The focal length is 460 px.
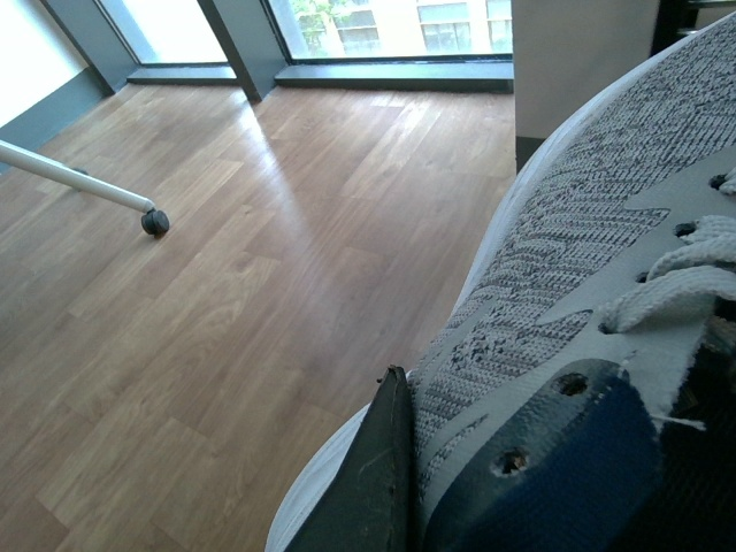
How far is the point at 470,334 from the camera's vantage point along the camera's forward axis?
0.094m

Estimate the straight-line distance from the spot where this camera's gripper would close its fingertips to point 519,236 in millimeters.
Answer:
45

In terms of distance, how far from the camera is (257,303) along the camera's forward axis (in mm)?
879

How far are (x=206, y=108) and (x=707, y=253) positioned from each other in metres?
1.764

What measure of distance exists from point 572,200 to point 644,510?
0.071 metres

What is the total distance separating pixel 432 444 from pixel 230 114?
1.626m

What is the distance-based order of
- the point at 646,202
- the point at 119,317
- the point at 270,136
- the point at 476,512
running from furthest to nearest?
the point at 270,136, the point at 119,317, the point at 646,202, the point at 476,512

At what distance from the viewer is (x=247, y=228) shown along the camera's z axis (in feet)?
3.453

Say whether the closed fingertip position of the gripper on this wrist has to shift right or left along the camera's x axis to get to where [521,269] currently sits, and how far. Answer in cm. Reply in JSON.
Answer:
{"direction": "right", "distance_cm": 2.5}

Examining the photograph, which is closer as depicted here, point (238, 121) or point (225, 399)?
point (225, 399)

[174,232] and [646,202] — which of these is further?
[174,232]

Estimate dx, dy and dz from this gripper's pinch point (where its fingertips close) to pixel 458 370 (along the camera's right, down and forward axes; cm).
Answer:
(0.8, -0.5, -1.5)

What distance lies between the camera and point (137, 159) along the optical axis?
1478 mm

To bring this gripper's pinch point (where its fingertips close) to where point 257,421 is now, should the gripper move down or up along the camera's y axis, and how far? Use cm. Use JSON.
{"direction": "down", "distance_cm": 19.3}

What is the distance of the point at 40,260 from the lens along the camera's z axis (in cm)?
121.0

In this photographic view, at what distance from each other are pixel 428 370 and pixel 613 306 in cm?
3.7

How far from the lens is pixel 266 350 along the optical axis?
79.5 cm

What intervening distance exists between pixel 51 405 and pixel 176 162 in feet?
2.601

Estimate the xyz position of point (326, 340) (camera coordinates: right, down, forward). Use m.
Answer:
(-0.070, 0.098, 0.770)

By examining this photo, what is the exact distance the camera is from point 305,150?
4.009 ft

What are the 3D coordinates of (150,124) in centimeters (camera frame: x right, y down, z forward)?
(-78.8, -57.1, 165.0)

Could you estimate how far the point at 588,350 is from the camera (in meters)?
0.073

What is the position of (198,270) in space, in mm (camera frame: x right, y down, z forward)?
(-368, -26, 997)

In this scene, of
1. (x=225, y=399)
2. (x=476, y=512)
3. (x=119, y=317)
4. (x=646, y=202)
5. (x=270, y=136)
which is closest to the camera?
(x=476, y=512)

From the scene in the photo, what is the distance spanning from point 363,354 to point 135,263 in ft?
2.209

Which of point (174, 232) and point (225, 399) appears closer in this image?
point (225, 399)

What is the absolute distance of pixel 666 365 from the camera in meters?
0.065
